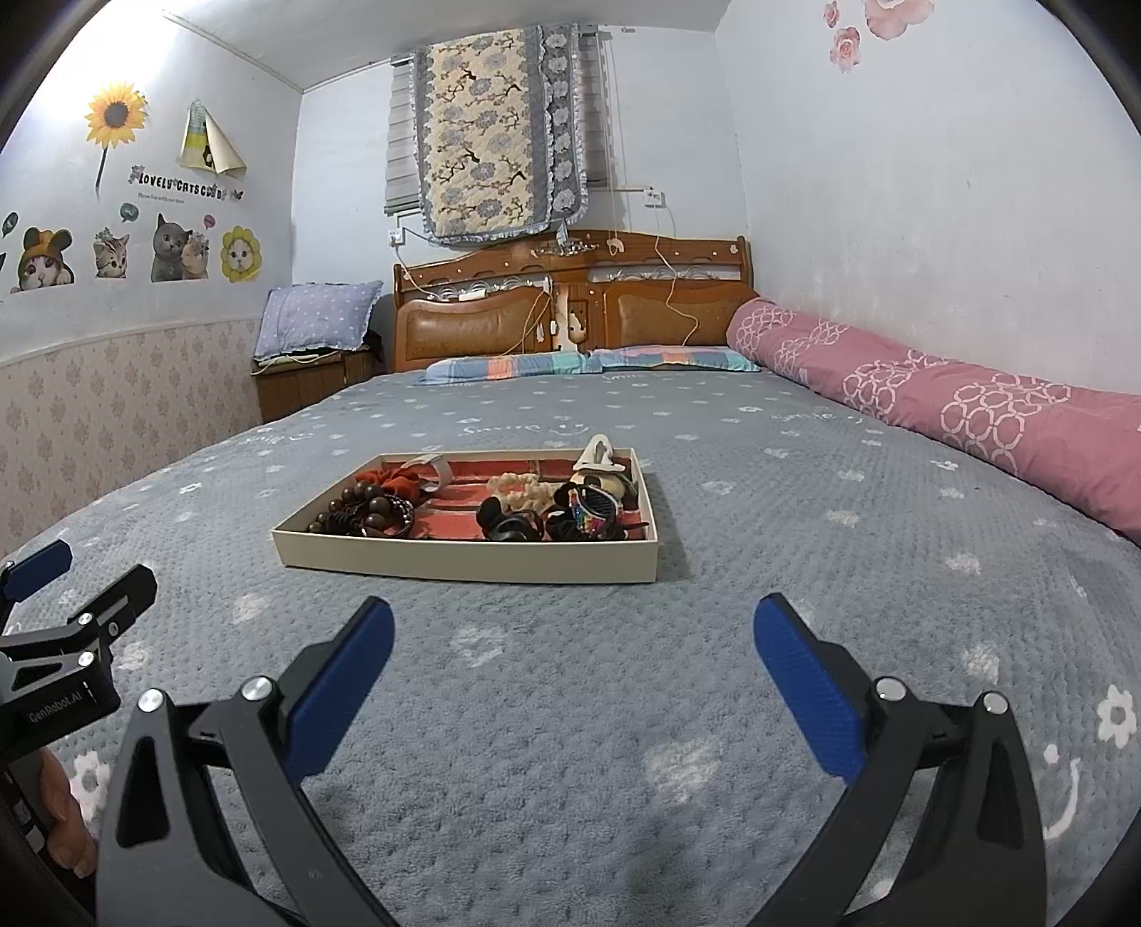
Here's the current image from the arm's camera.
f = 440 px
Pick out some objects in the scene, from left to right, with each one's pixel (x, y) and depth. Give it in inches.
1. brown wooden nightstand: [287, 387], 70.8 in
2. lavender pillow: [302, 317], 69.5 in
3. colorful striped pillow: [462, 369], 62.7 in
4. black hair tie: [495, 524], 13.4 in
5. floral curtain: [500, 147], 69.0 in
6. brown wooden headboard: [504, 297], 76.7 in
7. beige scrunchie: [514, 492], 16.3 in
8. beige storage box: [628, 561], 12.0 in
9. colorful striped pillow: [648, 356], 63.9 in

